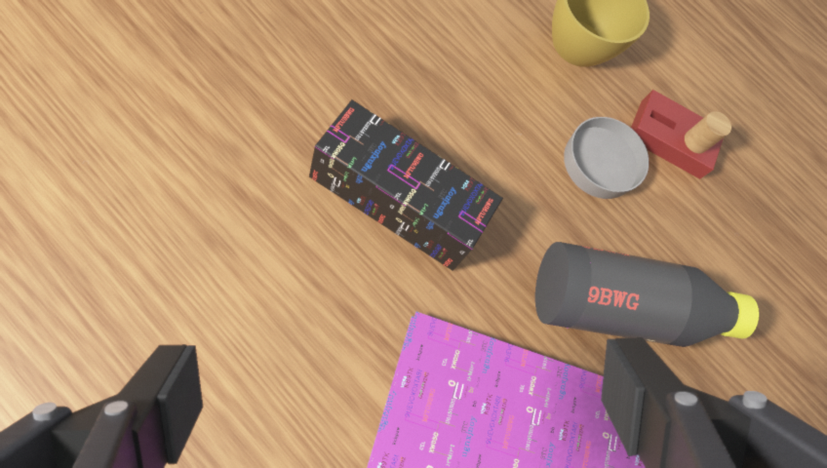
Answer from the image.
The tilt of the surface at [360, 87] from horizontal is 0 deg.
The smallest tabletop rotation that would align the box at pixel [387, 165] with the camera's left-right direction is 31 deg.
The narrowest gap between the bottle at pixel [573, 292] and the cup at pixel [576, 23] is 16 cm.
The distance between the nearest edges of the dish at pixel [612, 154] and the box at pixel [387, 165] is 8 cm.
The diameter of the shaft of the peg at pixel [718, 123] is 2 cm.
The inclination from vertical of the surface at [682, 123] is 90 deg.
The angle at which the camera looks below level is 65 deg.
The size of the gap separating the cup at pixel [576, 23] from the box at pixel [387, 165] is 15 cm.
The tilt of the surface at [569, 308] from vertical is 38 deg.
